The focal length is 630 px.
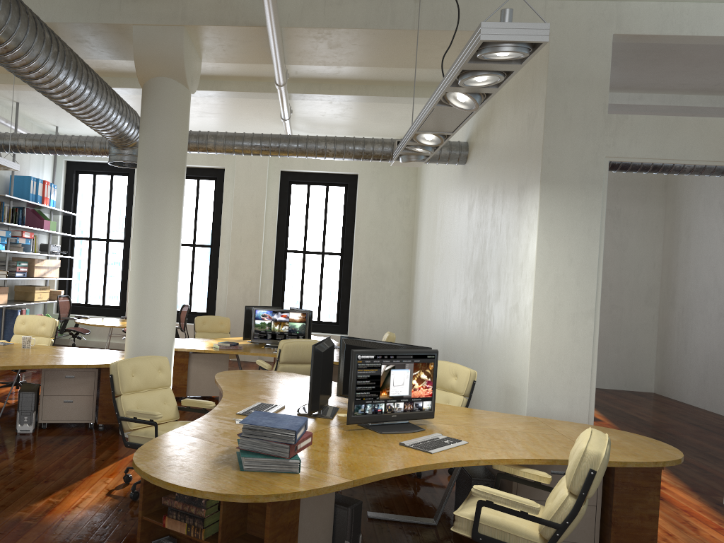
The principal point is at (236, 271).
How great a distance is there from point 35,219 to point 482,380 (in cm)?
834

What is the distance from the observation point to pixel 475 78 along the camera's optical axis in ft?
10.9

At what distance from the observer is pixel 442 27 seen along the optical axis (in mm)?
5834

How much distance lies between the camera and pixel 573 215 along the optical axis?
5.68m

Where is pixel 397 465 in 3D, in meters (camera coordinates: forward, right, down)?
(3.51, 0.90, 1.09)

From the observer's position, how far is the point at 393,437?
13.6 feet

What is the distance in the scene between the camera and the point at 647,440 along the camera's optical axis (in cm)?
454

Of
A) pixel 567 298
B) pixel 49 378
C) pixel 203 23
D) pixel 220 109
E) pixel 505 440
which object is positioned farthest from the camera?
pixel 220 109

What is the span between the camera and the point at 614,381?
12.1m

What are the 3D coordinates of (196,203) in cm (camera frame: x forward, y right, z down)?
(1341, -85, -146)

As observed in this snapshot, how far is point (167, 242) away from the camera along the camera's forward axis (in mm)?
6446

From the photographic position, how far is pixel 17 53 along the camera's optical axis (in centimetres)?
495

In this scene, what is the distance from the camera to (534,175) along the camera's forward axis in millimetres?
5891

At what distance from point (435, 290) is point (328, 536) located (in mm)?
7046

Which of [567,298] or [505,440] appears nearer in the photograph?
[505,440]

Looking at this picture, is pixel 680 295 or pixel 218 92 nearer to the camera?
pixel 218 92

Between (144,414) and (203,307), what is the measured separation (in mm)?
15208

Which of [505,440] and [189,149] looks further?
[189,149]

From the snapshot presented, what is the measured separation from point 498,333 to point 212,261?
742 cm

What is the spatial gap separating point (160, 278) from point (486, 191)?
4.03m

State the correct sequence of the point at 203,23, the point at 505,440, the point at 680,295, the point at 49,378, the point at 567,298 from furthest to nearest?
the point at 680,295 → the point at 49,378 → the point at 203,23 → the point at 567,298 → the point at 505,440

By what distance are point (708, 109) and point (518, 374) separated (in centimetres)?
512

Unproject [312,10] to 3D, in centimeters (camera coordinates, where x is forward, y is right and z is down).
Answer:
(597, 72, -249)
